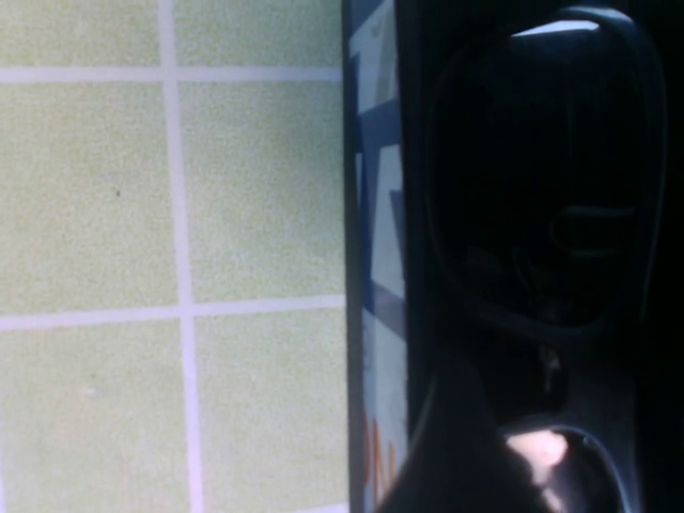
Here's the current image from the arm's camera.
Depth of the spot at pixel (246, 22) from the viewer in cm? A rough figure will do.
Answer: Approximately 13 centimetres.
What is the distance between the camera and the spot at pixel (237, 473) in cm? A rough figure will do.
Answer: Approximately 14 centimetres.
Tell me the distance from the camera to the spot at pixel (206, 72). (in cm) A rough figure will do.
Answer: Approximately 13 centimetres.
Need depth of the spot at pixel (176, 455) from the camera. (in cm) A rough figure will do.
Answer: Approximately 14 centimetres.
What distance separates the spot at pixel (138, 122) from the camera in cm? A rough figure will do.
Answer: Approximately 13 centimetres.
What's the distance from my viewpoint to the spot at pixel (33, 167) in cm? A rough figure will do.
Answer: Approximately 13 centimetres.
